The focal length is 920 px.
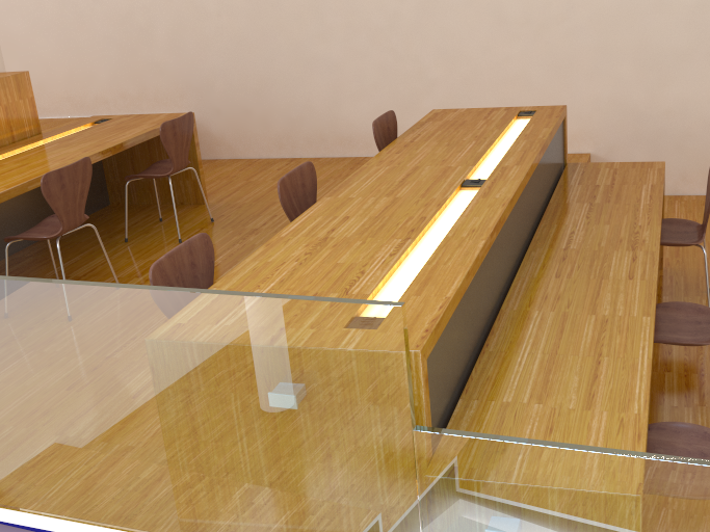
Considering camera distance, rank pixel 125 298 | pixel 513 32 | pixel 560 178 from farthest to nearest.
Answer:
1. pixel 513 32
2. pixel 560 178
3. pixel 125 298

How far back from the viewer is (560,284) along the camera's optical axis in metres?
3.40

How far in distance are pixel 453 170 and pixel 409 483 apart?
1.92m

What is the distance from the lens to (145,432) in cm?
253

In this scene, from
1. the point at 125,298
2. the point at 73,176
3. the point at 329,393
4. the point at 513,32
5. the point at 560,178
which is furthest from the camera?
the point at 513,32

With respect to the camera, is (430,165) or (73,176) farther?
(73,176)

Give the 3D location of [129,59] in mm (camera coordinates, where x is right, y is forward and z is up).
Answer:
(-1795, 7407, 1643)

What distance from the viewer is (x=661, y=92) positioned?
6205 mm

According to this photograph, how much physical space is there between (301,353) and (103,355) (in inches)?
23.8

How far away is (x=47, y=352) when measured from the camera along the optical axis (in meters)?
2.57

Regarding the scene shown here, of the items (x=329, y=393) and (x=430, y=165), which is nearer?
(x=329, y=393)

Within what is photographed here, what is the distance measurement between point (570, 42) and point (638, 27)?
1.50ft

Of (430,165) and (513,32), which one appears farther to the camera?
(513,32)

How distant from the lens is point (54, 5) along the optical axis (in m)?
7.45

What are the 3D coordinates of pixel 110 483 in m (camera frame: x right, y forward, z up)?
(-0.70, 2.65, -0.62)

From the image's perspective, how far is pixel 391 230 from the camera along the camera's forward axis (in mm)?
3181

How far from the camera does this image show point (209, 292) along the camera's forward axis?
2280mm

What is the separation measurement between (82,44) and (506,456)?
250 inches

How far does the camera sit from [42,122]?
25.2 feet

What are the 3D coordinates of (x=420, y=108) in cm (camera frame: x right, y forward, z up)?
(48, 678, 116)

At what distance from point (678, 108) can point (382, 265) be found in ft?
13.5

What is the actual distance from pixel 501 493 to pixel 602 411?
0.50 m

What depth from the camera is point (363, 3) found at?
665 centimetres
